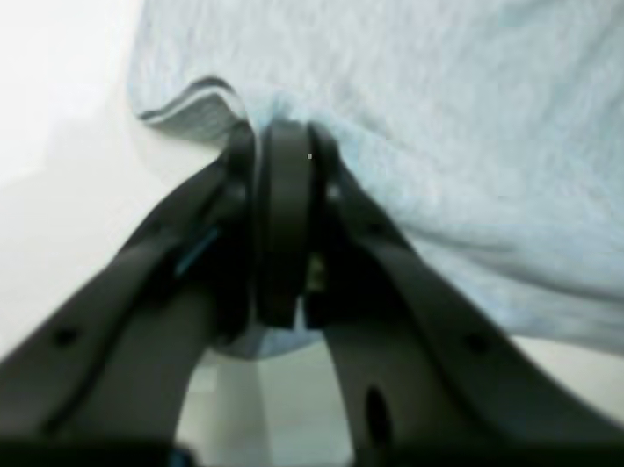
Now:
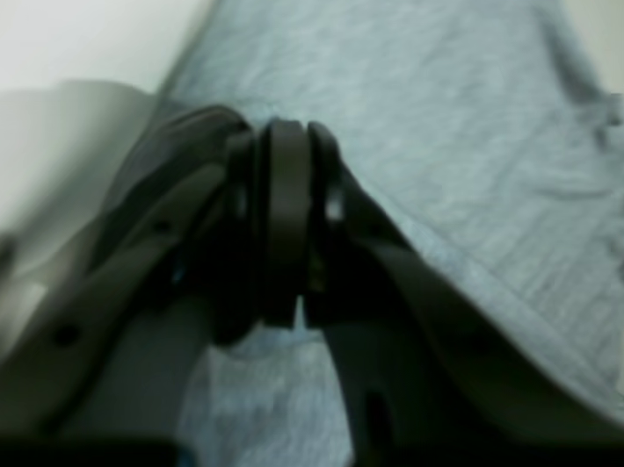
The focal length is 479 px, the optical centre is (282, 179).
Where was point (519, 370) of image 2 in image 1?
on the gripper
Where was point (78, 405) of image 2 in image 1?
on the gripper
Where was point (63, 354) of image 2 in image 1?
on the gripper
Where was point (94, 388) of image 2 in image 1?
on the gripper
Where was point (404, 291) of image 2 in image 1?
on the gripper
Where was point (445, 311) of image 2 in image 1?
on the gripper
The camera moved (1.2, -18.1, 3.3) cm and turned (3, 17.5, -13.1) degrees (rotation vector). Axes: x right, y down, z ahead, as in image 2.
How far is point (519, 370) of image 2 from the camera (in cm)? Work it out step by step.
Match in image 1: it moves with the camera, so can't triangulate
Estimated depth ~ 5.9 cm
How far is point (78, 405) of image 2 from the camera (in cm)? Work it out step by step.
Match in image 1: it moves with the camera, so can't triangulate
Estimated depth ~ 5.3 cm
